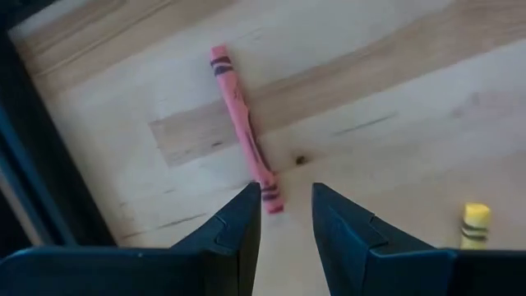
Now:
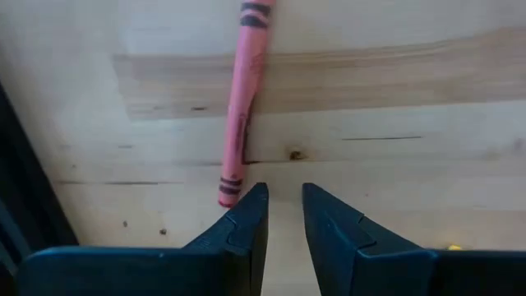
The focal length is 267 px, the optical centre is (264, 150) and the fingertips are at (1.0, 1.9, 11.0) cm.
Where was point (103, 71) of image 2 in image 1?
[144, 135]
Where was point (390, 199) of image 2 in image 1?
[394, 174]
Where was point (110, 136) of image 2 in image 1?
[157, 185]
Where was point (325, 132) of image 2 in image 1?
[317, 134]
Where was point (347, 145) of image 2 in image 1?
[339, 139]
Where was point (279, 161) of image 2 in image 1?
[291, 168]
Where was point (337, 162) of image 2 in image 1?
[338, 155]
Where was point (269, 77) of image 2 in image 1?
[260, 105]
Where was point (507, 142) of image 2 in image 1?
[465, 98]
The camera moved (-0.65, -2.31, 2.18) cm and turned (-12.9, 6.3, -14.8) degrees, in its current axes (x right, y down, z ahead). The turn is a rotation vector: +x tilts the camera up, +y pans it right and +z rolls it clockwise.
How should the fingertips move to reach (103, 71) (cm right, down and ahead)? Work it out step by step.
Same point in image 1: (144, 135)
Lens distortion: small
With the camera's turn undone = (144, 135) rotated by (12.9, -6.3, 14.8) degrees = (116, 32)
Parallax in y = 32 - 71 = -39 px
Pixels from centre = 32 - 150 = -118 px
Depth = (focal length * move down - pixels from centre * move ahead) / parallax = (267 * (-2.31) - (-118) * 2.18) / (-39) = (-616.77 - (-257.24)) / (-39) = -359.53 / (-39) = 9.2 cm
Right of the camera = (x - centre x) * depth / focal length = (103 - 264) * 9.2 / 267 = -5.5 cm
Down from the camera = (y - centre y) * depth / focal length = (71 - 150) * 9.2 / 267 = -2.7 cm
From the fingertips = (right, down, depth) - fingertips = (-5.5, -2.7, 9.2) - (1.0, 1.9, 11.0) = (-6.5, -4.6, -1.8) cm
Would the fingertips close on that exact spot? no
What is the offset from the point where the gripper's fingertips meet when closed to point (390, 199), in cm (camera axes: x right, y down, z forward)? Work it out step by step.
Same point in image 1: (394, 174)
Lens distortion: small
With the camera's turn undone = (394, 174) rotated by (12.9, -6.3, 14.8) degrees = (357, 142)
Parallax in y = 142 - 199 = -57 px
Pixels from centre = 142 - 150 = -8 px
Depth = (focal length * move down - pixels from centre * move ahead) / parallax = (267 * (-2.31) - (-8) * 2.18) / (-57) = (-616.77 - (-17.44)) / (-57) = -599.33 / (-57) = 10.5 cm
Right of the camera = (x - centre x) * depth / focal length = (390 - 264) * 10.5 / 267 = 5.0 cm
Down from the camera = (y - centre y) * depth / focal length = (199 - 150) * 10.5 / 267 = 1.9 cm
From the fingertips = (right, down, depth) - fingertips = (5.0, 1.9, 10.5) - (1.0, 1.9, 11.0) = (4.0, 0.0, -0.5) cm
Would the fingertips close on that exact spot? maybe
